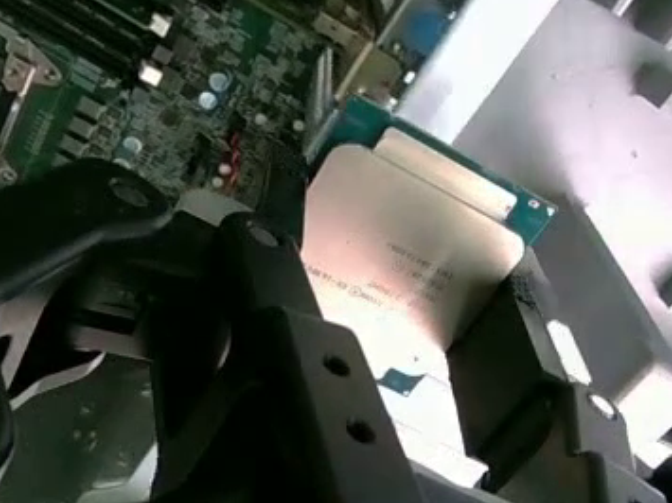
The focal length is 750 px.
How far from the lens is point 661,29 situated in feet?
1.01

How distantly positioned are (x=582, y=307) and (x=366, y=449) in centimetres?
25.3

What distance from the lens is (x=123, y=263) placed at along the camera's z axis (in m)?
0.10

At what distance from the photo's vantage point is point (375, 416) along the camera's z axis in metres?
0.08

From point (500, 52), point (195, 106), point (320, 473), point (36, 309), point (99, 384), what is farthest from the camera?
point (99, 384)

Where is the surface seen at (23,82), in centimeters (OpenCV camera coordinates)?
(-13.6, -7.4, 32.7)

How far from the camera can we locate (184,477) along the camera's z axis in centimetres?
9.5

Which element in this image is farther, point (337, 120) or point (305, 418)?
point (337, 120)

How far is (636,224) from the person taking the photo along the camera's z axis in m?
0.38

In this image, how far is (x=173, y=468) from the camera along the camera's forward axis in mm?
99

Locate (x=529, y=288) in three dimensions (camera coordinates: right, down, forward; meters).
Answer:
(0.038, 0.007, 0.149)

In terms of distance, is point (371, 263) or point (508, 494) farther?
point (371, 263)

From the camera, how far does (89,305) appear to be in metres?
0.10

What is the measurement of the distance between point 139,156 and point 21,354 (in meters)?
0.26

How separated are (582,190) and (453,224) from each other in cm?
25.1

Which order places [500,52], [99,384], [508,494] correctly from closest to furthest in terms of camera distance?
[508,494] → [500,52] → [99,384]

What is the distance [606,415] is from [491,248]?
4.0 centimetres

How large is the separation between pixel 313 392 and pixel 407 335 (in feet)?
0.24

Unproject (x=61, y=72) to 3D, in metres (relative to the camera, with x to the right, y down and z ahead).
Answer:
(-0.120, -0.078, 0.328)

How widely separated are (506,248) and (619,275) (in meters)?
0.18

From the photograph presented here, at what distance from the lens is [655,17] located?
0.31 m

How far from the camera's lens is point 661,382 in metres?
0.25

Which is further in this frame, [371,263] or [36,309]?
[371,263]
